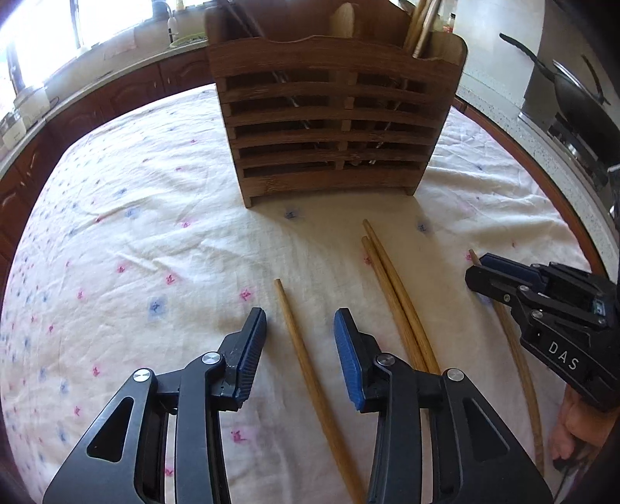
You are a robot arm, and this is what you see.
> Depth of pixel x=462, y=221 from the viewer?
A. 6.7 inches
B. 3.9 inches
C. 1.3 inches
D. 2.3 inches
A.
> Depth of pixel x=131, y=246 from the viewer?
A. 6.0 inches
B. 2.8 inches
A.
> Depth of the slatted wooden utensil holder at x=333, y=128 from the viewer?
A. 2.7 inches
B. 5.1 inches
B.
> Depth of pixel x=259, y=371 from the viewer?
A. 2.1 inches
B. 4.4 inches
B.
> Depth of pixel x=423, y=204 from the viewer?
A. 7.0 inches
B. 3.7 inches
A.
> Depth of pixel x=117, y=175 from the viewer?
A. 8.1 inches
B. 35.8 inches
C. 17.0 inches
A.
